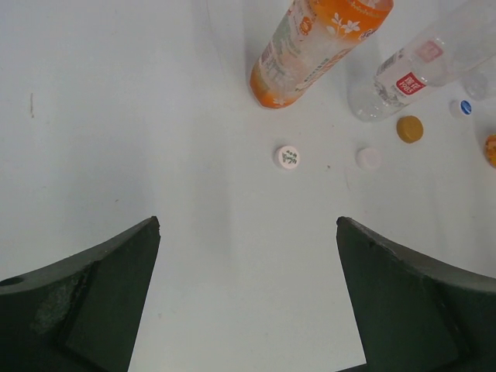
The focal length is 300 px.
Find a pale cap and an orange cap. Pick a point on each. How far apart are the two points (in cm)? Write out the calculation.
Pale cap: at (368, 158), depth ≈ 40.8 cm
Orange cap: at (410, 129), depth ≈ 43.8 cm
Offset across the image ≈ 8.7 cm
Depth offset = 43.8 − 40.8 = 3.0 cm
Distance = √(offset across the image² + depth offset²) = √(8.7² + 3.0²) = 9.2 cm
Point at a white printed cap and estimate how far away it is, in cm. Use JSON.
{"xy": [287, 157], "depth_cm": 36.6}
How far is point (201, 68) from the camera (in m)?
0.358
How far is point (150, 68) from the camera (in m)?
0.338
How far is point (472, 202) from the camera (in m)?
0.469
